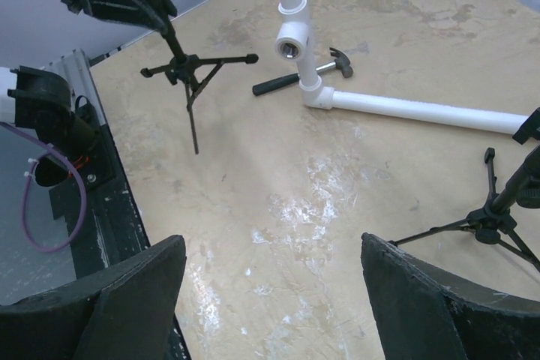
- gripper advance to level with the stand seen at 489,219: 4.6 in
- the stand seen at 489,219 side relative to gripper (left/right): right
